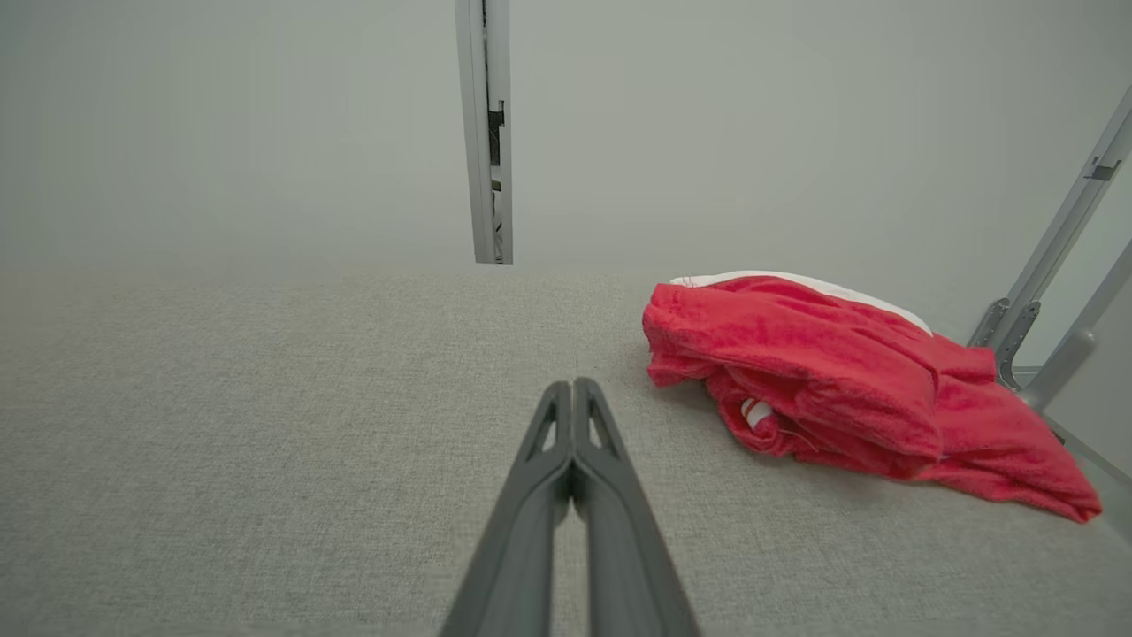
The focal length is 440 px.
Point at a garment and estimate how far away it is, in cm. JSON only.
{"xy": [849, 381], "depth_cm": 20.0}
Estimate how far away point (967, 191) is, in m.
0.726
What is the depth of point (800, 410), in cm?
21.4
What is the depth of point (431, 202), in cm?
72.6
